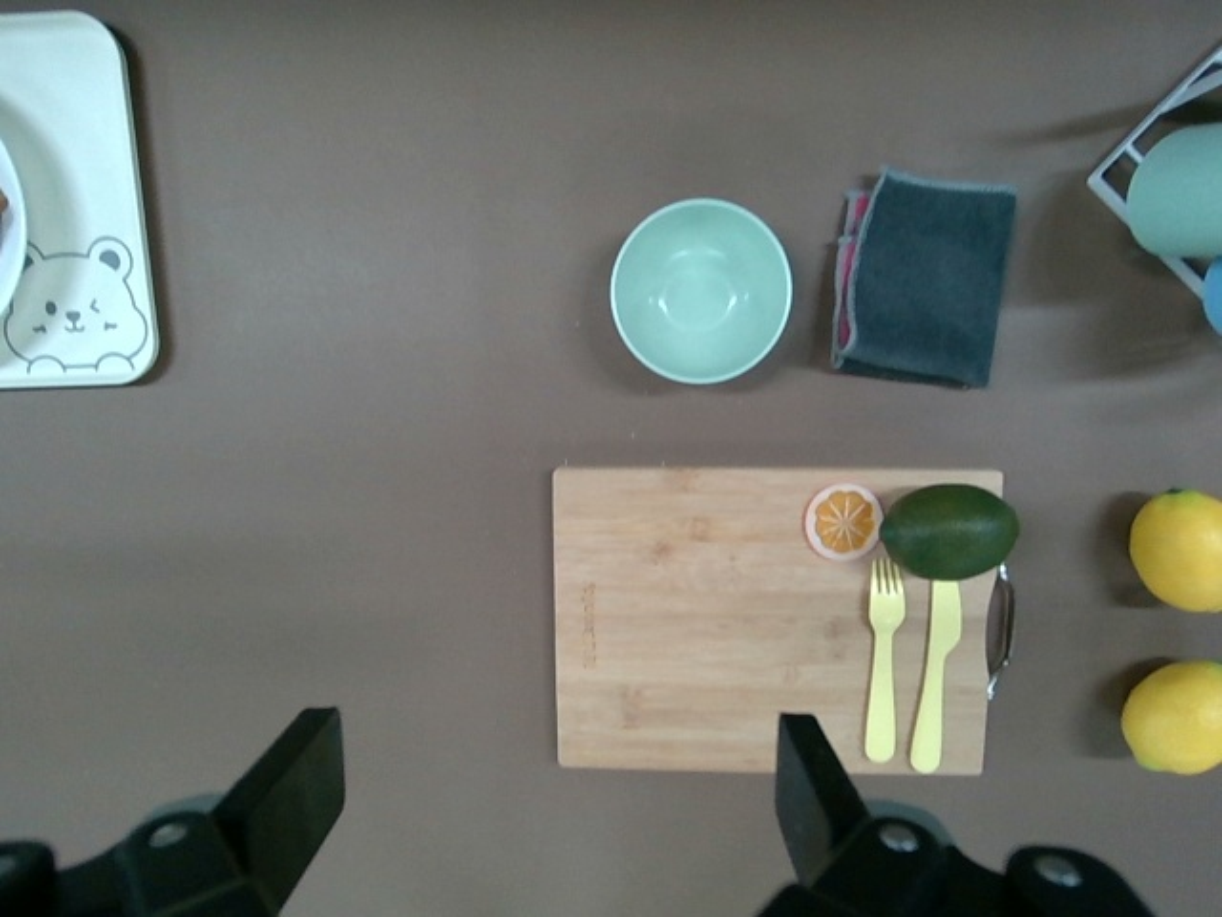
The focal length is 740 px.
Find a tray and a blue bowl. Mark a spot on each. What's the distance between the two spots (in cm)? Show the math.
Tray: pixel (79, 316), depth ≈ 57.4 cm
Blue bowl: pixel (701, 281), depth ≈ 53.5 cm
Difference across the image ≈ 48.4 cm
Depth difference = 57.4 - 53.5 = 3.9 cm
Total distance = sqrt(difference across the image^2 + depth difference^2) = sqrt(48.4^2 + 3.9^2) = 48.6 cm
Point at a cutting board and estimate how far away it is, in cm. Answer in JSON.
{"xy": [707, 625], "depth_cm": 56.6}
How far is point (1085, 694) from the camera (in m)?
0.57
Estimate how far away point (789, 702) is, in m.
0.57
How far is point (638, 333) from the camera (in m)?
0.52
